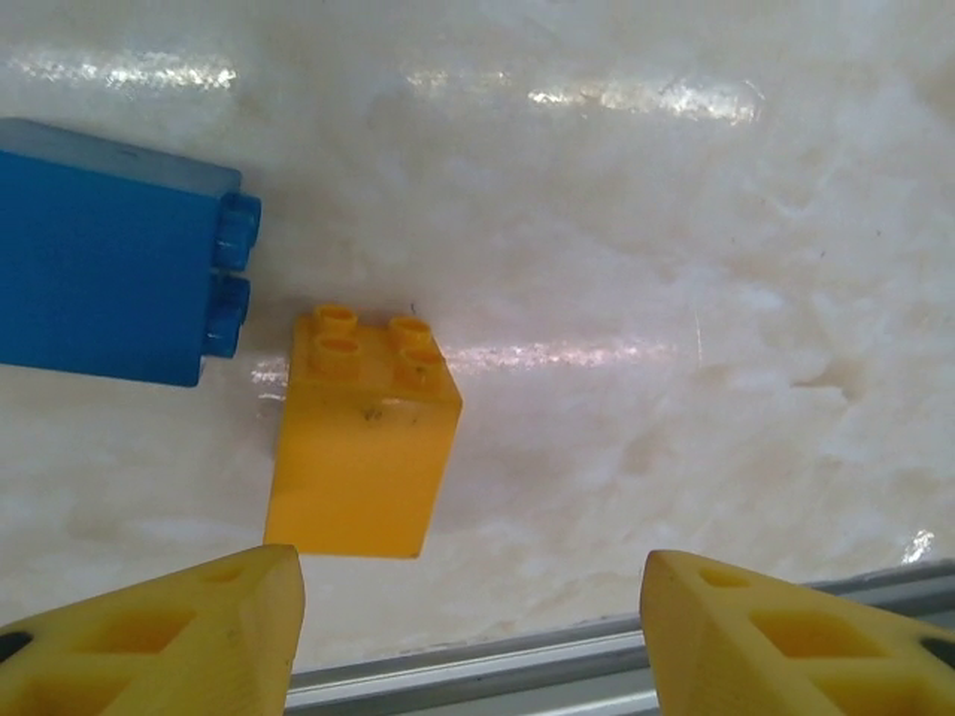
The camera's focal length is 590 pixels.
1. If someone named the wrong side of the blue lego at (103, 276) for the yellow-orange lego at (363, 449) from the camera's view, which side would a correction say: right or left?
right
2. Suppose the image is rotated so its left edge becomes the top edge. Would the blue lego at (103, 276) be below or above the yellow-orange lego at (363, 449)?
above
